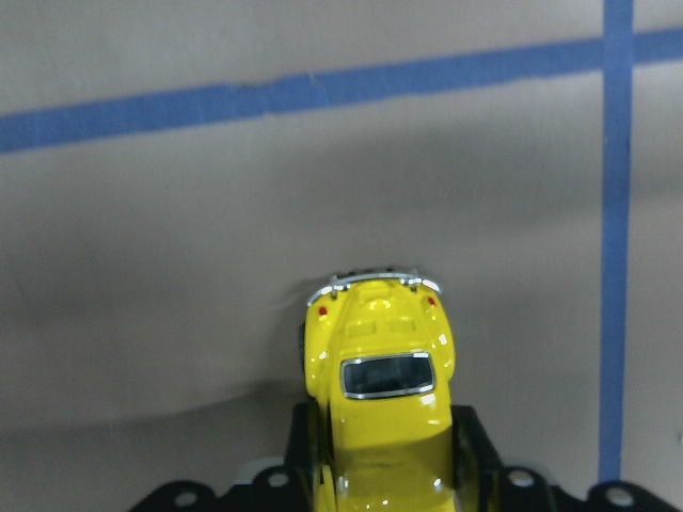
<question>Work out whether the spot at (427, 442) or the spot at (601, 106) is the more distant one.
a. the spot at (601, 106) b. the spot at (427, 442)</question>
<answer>a. the spot at (601, 106)</answer>
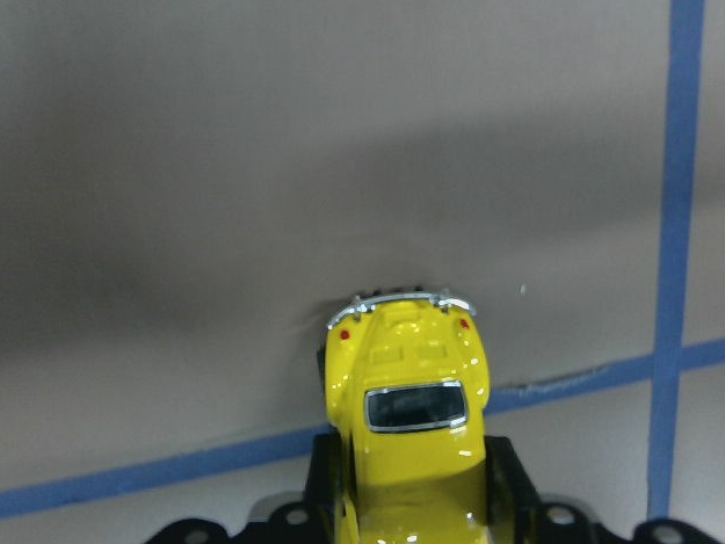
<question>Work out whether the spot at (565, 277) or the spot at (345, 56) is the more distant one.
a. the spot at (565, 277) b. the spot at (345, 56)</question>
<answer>a. the spot at (565, 277)</answer>
